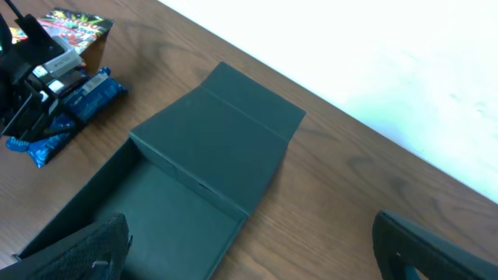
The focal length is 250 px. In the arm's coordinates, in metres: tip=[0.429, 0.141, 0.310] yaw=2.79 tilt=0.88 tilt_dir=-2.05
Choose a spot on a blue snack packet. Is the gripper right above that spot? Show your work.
Blue snack packet: at (92, 96)
Spot straight below the gripper: (216, 252)
Gap right in the picture ≈ -0.222 m
Gap up in the picture ≈ 0.235 m
Picture right, in the arm's axes = (cos(yaw), sin(yaw)) = (cos(2.79), sin(2.79)) = (-0.939, 0.344)
Picture up, in the arm's axes = (-sin(yaw), cos(yaw)) = (-0.344, -0.939)
Move = gap right × picture right + gap up × picture up = -0.222 × (-0.939, 0.344) + 0.235 × (-0.344, -0.939) = (0.128, -0.297) m
New position = tip + move = (0.429, 0.141) + (0.128, -0.297) = (0.557, -0.156) m
Distance to move = √(0.128² + (-0.297)²) = 0.323 m
Lined up (within 0.02 m)? 0.323 ≥ 0.02, so no
